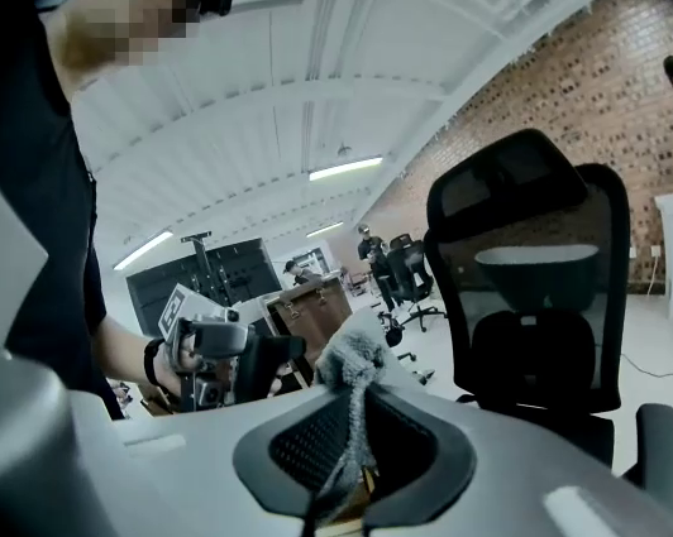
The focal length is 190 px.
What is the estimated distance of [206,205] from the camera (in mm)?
2819

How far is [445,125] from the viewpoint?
7.027ft

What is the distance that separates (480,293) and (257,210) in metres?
3.972

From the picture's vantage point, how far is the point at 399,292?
240.3cm

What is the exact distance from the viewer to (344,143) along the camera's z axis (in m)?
2.725

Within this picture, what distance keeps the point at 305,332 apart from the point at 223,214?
3143 mm

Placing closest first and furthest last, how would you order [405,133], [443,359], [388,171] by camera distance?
[443,359]
[405,133]
[388,171]

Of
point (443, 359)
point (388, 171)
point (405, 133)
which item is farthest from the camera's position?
point (388, 171)

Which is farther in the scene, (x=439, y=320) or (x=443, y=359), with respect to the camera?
(x=439, y=320)

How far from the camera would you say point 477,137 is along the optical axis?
178.1 centimetres

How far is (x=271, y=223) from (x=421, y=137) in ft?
11.390

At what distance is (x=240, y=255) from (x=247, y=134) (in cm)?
145.6

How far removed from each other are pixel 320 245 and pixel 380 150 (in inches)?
104.72

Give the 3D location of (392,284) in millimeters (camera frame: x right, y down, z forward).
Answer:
(750, 214, 2465)

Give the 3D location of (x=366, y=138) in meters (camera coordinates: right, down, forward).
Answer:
(0.415, -2.065, 2.727)

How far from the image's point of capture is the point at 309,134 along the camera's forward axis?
7.602ft

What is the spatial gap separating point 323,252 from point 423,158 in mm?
3134

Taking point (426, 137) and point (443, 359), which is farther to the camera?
point (426, 137)

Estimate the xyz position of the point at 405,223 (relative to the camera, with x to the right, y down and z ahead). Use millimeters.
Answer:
(1431, -986, 3837)

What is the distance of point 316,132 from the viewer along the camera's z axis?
231.3cm

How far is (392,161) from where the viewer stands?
3.438 m

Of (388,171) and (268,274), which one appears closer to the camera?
(268,274)

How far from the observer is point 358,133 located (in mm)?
2571
